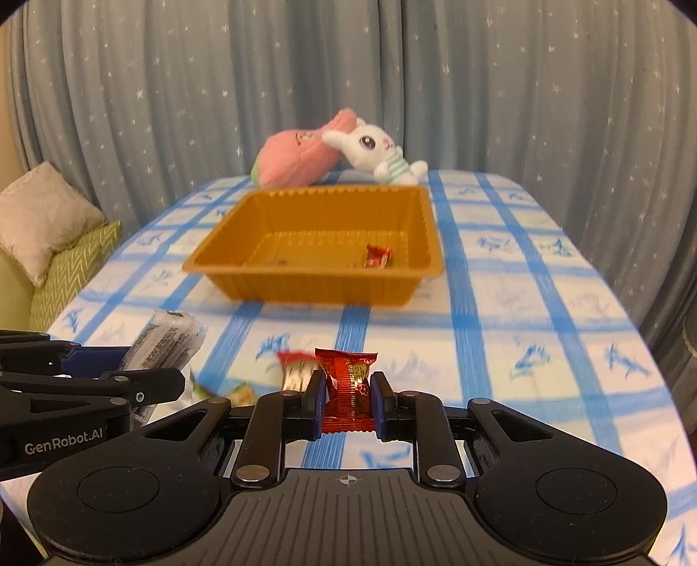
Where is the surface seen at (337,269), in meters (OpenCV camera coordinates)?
(-0.009, -0.029, 0.296)

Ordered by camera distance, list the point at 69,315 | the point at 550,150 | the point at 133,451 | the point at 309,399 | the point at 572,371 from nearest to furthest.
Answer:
the point at 133,451 < the point at 309,399 < the point at 572,371 < the point at 69,315 < the point at 550,150

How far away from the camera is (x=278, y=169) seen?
53.8cm

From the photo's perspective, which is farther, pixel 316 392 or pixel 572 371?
pixel 572 371

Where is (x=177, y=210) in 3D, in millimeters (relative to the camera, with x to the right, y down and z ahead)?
(-378, -202, 633)

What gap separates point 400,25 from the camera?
21.35 inches

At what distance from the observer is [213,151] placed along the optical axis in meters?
0.810

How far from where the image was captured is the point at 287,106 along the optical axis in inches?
28.89

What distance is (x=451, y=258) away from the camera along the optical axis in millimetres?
407

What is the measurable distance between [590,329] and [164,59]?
1.123 m

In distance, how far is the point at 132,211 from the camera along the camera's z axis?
986 mm

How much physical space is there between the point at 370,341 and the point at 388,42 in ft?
2.269

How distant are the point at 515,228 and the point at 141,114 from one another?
3.374 feet

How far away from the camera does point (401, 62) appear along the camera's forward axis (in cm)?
60.5

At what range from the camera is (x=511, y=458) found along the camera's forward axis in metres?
0.057

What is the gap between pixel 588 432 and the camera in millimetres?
193

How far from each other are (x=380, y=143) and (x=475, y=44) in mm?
435

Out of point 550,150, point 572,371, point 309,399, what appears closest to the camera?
point 309,399

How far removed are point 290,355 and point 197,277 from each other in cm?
21.4

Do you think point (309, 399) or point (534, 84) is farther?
point (534, 84)

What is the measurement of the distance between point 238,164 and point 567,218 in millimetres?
950

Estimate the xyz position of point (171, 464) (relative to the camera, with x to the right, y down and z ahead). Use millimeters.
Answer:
(-36, 34, 54)

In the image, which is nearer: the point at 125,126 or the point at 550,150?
the point at 550,150
